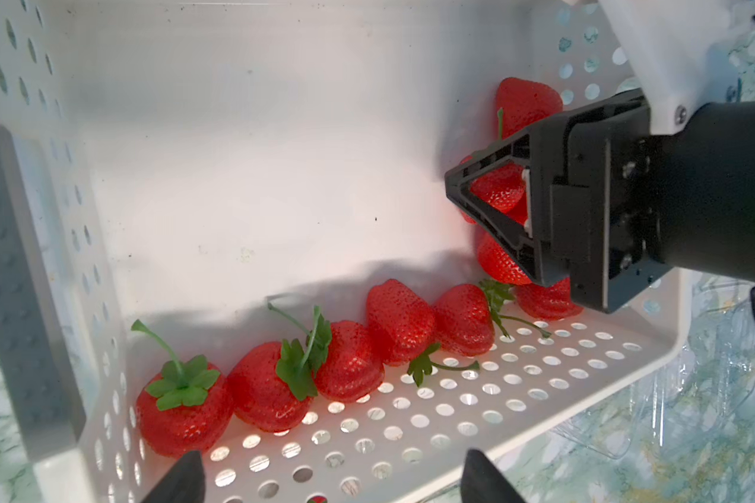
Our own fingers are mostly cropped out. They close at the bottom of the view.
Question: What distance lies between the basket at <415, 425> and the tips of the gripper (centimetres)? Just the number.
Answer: 10.6

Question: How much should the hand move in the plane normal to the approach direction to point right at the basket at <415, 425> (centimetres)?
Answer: 4.3 right, then 6.7 down

